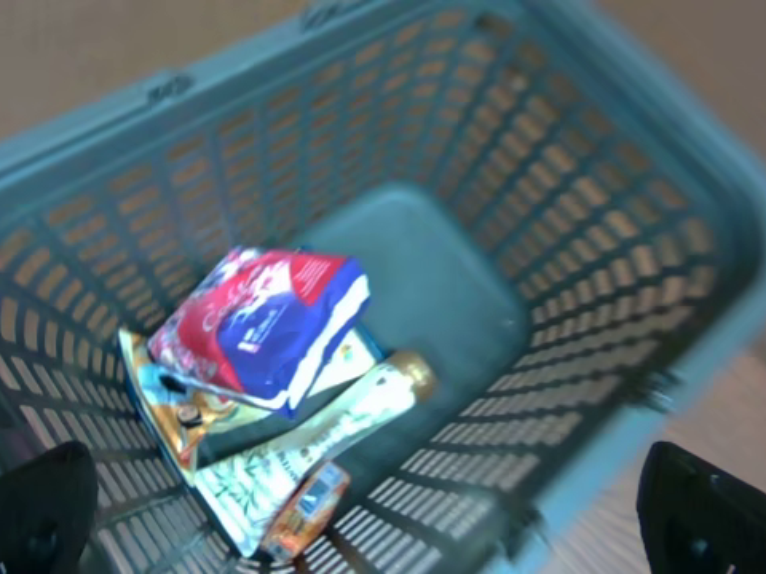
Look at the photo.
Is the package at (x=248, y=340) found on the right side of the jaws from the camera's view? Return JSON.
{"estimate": false}
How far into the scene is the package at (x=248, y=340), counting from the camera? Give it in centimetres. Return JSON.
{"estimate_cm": 36.6}
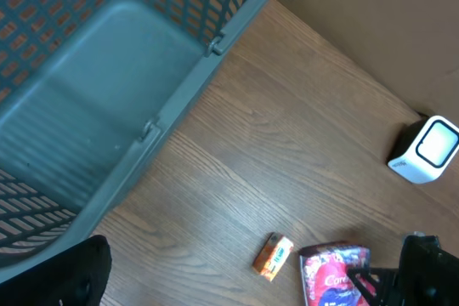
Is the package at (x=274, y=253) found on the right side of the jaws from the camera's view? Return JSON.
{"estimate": true}
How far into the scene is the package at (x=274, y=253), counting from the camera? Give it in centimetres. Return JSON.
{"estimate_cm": 46.5}
